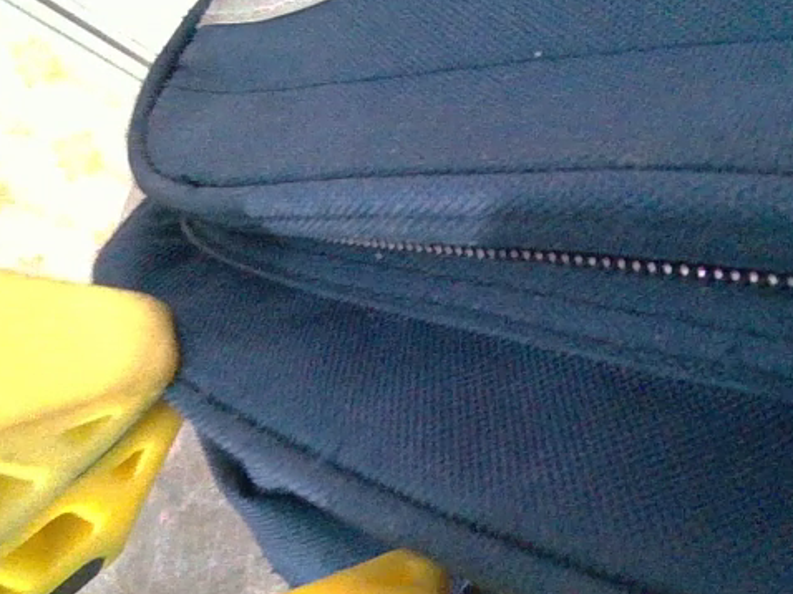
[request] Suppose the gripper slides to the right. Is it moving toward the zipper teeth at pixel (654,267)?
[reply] Yes
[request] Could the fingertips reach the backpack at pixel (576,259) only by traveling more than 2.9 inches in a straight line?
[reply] No
